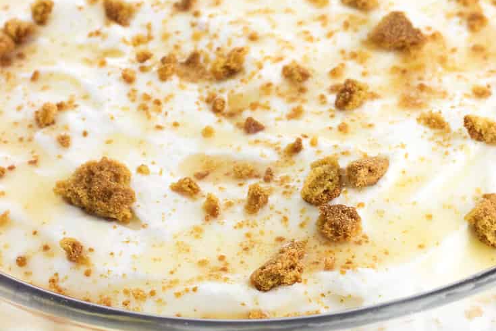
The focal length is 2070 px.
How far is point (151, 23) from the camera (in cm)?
64.4
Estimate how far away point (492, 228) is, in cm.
56.8
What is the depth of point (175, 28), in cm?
64.2
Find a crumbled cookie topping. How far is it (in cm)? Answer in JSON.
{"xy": [100, 189], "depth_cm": 57.9}
